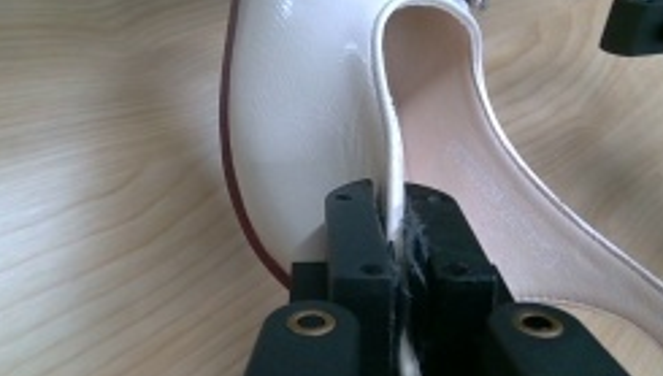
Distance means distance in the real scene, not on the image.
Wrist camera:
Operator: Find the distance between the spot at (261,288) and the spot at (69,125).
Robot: About 7.8 centimeters apart.
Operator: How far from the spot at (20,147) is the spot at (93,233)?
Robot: I get 3.2 centimeters.
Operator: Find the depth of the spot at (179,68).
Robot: Looks like 20.7 centimeters.
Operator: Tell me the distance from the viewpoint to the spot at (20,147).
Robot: That's 16.5 centimeters.
